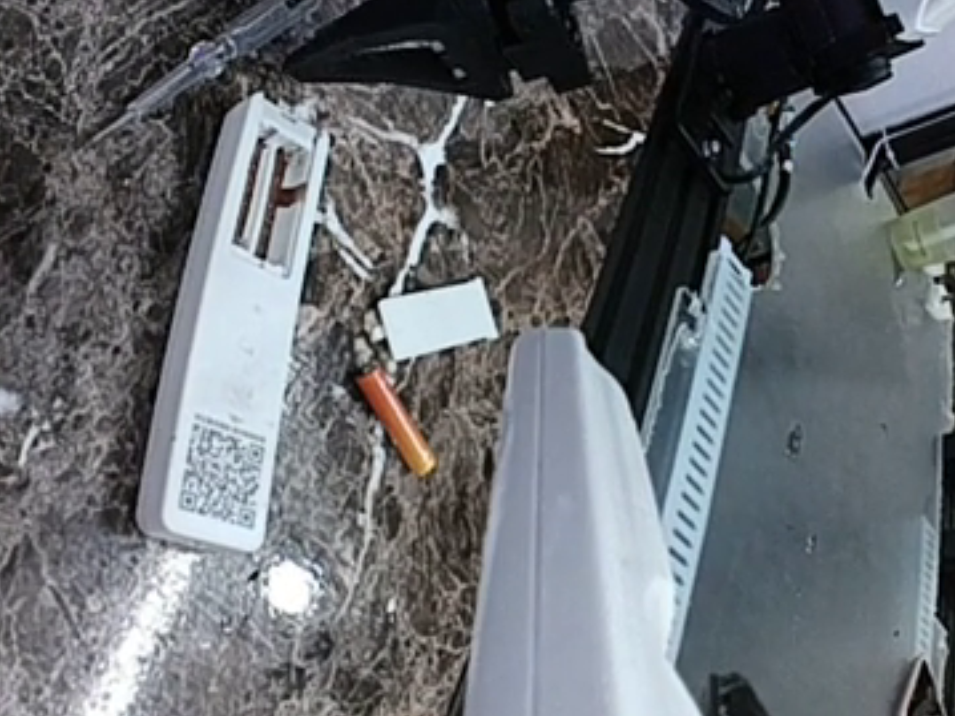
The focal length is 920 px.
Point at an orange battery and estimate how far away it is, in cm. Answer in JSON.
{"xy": [376, 387], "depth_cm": 31.6}
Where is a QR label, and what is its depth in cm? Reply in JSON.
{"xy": [222, 467], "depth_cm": 24.3}
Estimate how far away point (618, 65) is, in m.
0.543
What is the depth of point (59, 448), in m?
0.224
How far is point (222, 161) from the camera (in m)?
0.284
